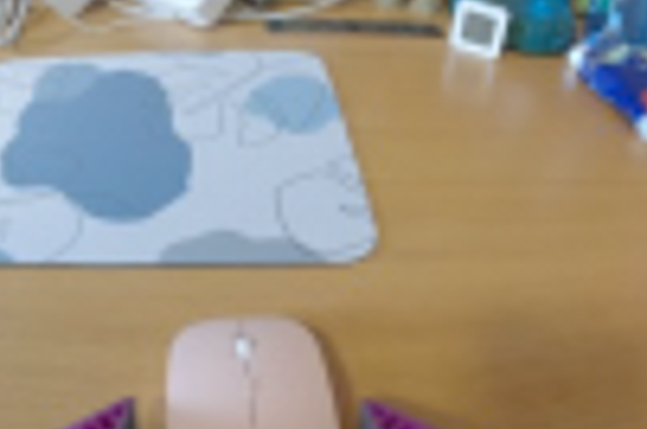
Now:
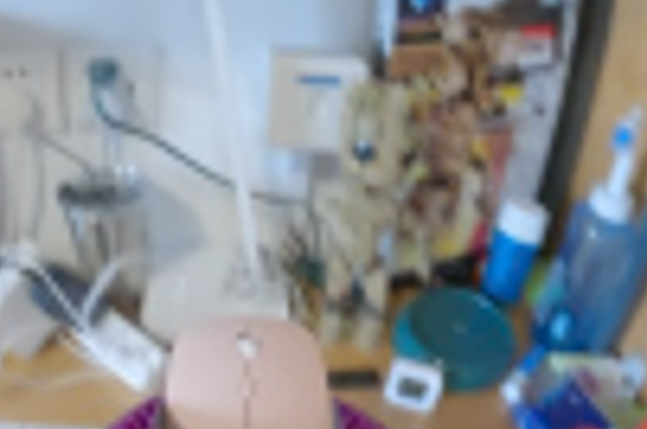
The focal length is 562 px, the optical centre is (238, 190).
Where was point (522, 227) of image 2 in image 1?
out of view
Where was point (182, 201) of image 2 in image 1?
out of view
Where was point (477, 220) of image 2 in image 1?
out of view
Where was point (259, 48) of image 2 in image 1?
out of view
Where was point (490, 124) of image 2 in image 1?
out of view
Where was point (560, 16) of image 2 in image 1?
out of view
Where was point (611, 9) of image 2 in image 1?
out of view
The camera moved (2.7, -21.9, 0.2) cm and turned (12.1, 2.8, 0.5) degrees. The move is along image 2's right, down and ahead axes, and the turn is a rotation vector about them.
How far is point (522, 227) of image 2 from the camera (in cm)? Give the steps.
Match in image 1: out of view, so can't triangulate
Estimated depth ≈ 51.5 cm
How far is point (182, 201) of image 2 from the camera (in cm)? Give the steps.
Match in image 1: out of view, so can't triangulate
Estimated depth ≈ 61.6 cm
